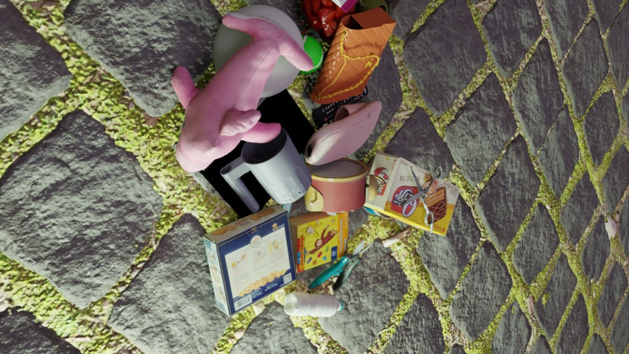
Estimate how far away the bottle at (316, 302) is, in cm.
120.8
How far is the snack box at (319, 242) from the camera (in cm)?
118.6
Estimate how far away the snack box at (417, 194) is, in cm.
128.0
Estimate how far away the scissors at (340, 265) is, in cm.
122.4
